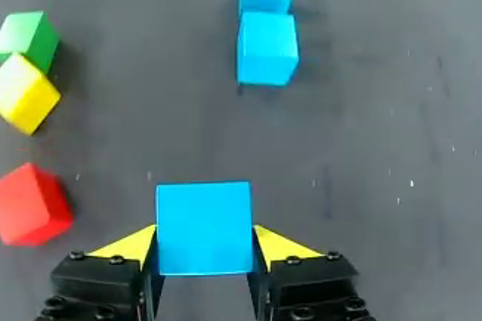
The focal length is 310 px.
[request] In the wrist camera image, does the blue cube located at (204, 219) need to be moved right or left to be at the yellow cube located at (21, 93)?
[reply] left
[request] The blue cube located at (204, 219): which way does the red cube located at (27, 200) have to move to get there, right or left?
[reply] right
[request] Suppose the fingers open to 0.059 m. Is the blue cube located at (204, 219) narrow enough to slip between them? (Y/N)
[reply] Y
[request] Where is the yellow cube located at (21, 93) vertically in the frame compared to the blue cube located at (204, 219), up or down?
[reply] up
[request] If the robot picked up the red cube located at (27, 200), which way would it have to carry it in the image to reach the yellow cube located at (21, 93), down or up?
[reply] up
